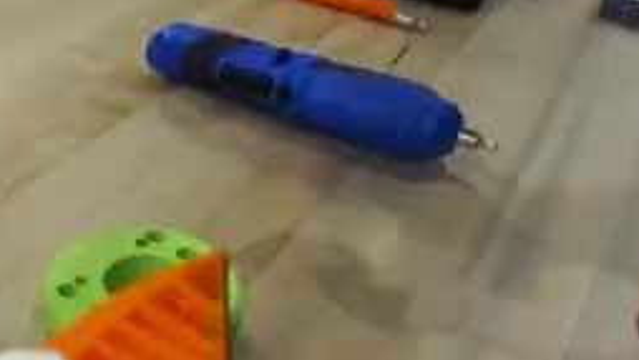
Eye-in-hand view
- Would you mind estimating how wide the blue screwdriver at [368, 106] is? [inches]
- 1.7 inches
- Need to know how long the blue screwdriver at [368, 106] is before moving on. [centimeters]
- 22.5 centimeters
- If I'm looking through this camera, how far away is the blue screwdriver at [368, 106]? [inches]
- 21.3 inches
